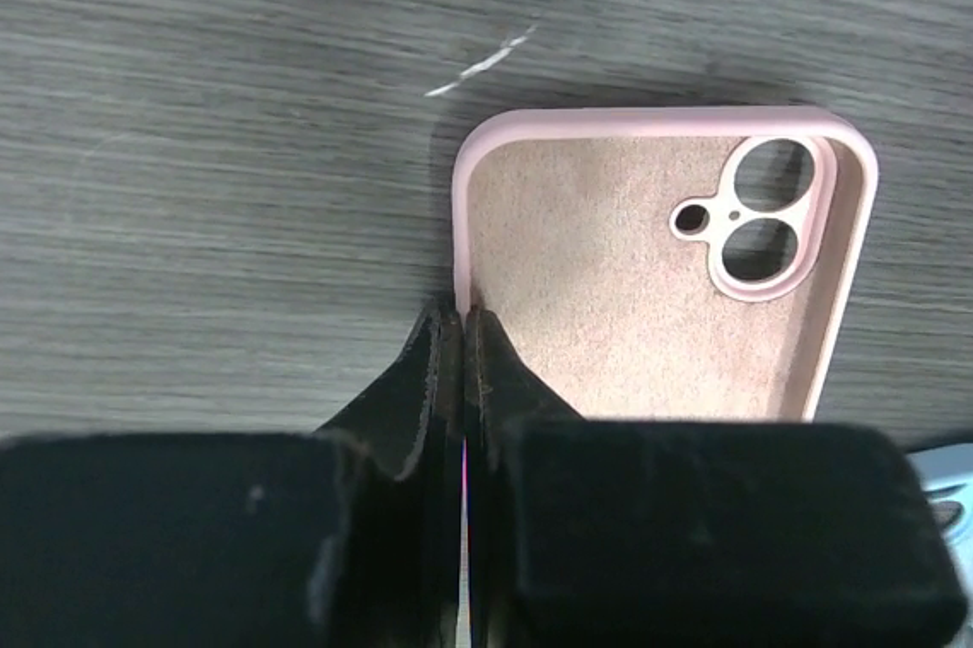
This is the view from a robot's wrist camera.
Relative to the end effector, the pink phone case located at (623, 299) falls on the right.
